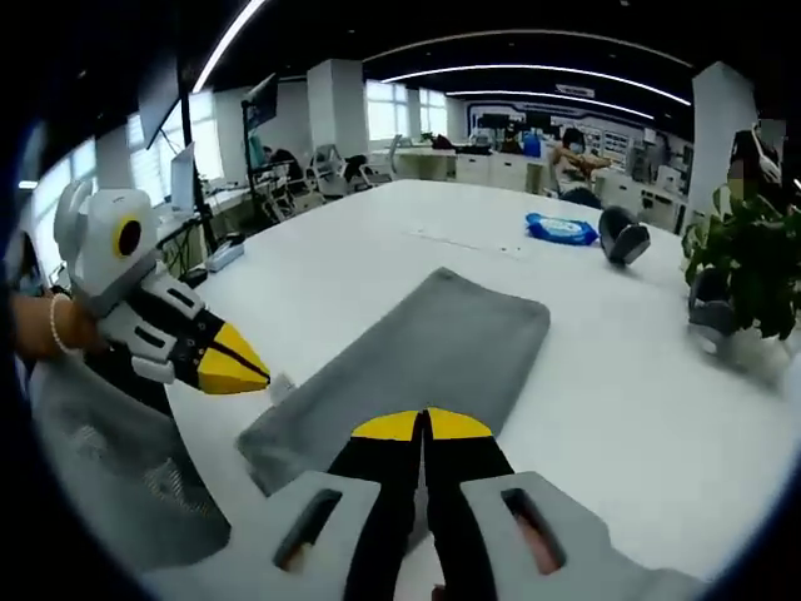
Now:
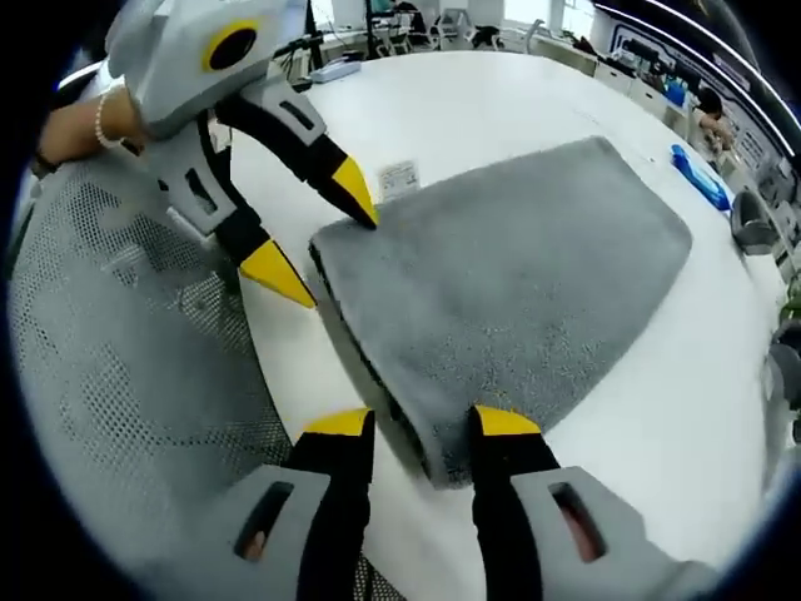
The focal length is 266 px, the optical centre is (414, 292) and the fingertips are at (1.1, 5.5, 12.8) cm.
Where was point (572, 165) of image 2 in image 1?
[422, 307]
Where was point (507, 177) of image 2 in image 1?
[368, 347]
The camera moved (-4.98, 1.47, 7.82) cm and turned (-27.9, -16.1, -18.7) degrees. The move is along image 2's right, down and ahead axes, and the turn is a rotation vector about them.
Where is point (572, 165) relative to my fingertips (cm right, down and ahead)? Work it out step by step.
Match in image 1: (422, 307)
Lens distortion: too large to triangulate
Depth ≈ 21.3 cm
Right of the camera ≈ 16.1 cm
Down from the camera ≈ -12.9 cm
Offset = (right, down, depth) - fingertips = (16.1, -12.9, 21.3) - (1.1, 5.5, 12.8) = (15.0, -18.4, 8.5) cm
Between the fingers? no
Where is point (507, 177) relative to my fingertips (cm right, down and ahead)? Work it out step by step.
Match in image 1: (368, 347)
Lens distortion: too large to triangulate
Depth ≈ 20.0 cm
Right of the camera ≈ 7.8 cm
Down from the camera ≈ -9.7 cm
Offset = (right, down, depth) - fingertips = (7.8, -9.7, 20.0) - (1.1, 5.5, 12.8) = (6.7, -15.2, 7.2) cm
Between the fingers? no
